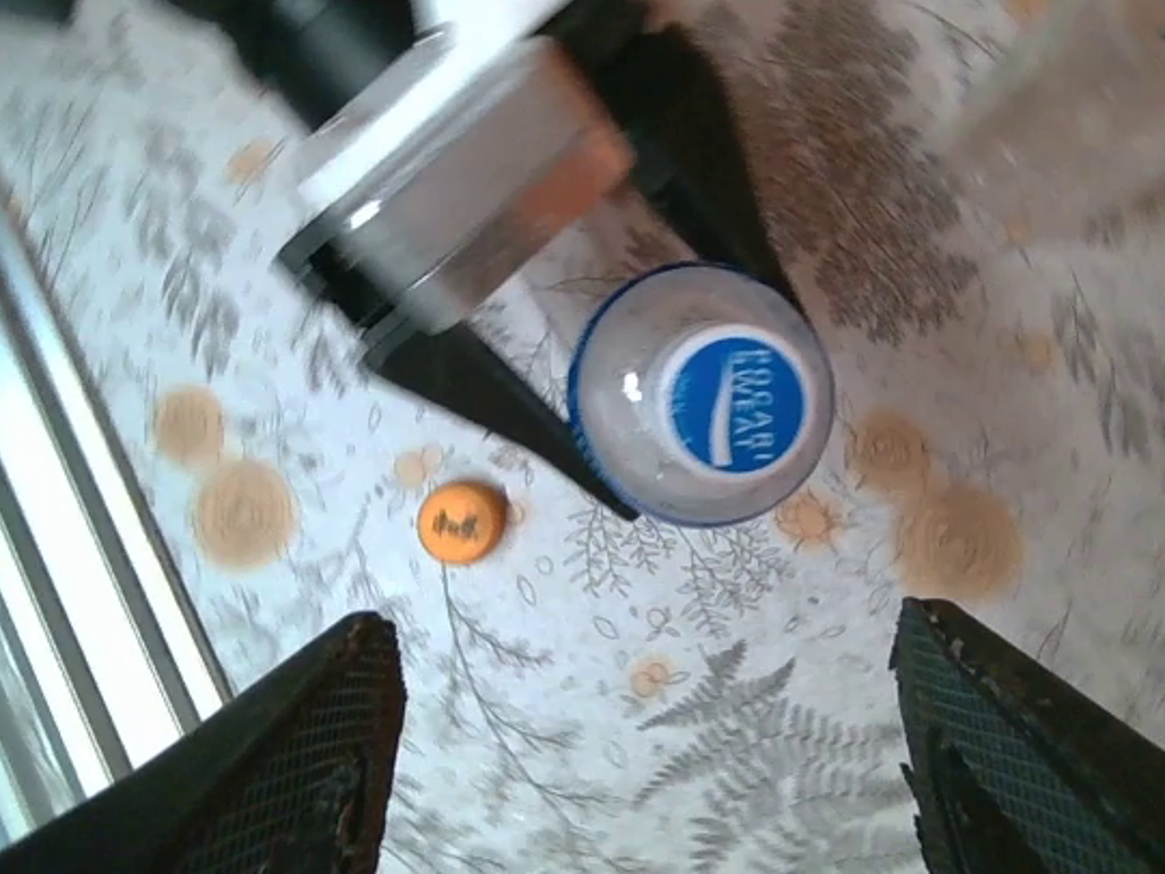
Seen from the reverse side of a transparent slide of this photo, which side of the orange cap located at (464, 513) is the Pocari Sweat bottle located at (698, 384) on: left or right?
Left.
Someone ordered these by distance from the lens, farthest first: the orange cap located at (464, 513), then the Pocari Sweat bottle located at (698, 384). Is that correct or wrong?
Correct.
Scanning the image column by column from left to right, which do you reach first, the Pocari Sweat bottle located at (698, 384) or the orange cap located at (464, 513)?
The orange cap.
